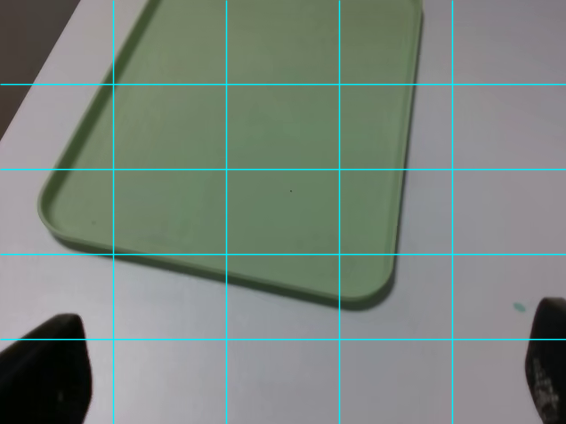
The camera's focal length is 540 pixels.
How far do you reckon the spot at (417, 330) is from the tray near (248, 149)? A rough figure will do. about 8 inches
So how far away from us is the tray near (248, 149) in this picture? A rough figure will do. about 17 inches
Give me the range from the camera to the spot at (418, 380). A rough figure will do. about 14 inches
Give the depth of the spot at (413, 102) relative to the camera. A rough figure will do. about 19 inches
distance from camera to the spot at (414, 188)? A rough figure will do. about 17 inches
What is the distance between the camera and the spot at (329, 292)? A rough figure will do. about 15 inches
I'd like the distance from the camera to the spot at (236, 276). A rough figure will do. about 15 inches
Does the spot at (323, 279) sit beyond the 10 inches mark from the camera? yes
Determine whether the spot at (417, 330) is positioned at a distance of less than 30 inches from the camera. yes
